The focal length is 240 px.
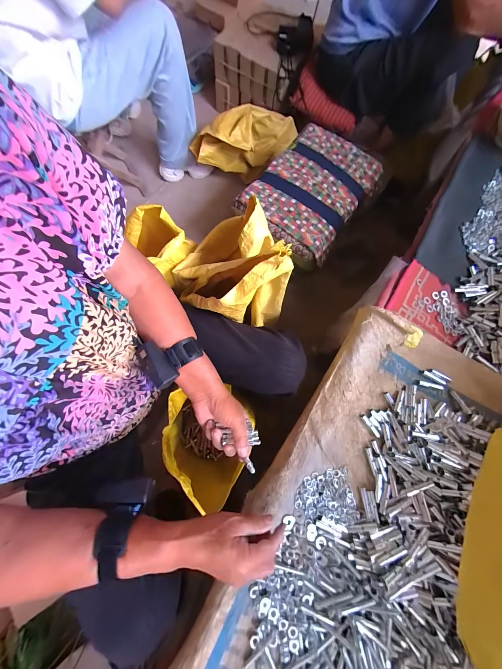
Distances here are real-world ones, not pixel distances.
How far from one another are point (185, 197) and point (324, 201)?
28.46 inches

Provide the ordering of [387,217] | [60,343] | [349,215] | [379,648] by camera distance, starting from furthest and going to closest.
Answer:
[387,217] → [349,215] → [379,648] → [60,343]

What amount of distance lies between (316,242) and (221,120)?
0.625 meters

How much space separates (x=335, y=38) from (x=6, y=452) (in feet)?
4.329

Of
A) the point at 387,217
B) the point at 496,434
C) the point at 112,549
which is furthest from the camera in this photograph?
the point at 387,217

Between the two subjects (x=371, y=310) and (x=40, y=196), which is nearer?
(x=40, y=196)

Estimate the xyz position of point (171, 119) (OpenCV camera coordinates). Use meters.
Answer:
(-0.287, -0.776, 0.875)

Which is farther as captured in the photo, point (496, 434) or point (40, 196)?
point (496, 434)

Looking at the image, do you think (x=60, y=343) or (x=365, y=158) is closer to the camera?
(x=60, y=343)

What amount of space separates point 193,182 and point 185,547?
1.294 metres

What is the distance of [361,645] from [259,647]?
13.5cm

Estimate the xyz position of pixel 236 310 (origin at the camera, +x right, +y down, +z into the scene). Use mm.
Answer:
(-27, -43, 445)

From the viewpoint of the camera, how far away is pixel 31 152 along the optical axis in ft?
0.544

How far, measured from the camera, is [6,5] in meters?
0.568

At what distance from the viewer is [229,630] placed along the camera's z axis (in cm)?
33.6

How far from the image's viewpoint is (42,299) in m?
0.216

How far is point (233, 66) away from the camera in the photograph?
1.055m

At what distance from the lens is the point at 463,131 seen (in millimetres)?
717

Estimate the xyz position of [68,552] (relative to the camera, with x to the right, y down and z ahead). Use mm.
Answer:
(-205, 244, 271)

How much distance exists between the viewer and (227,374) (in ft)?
1.417

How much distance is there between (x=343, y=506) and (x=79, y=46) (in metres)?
1.230

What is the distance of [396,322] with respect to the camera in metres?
0.444

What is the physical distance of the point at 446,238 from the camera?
20.48 inches
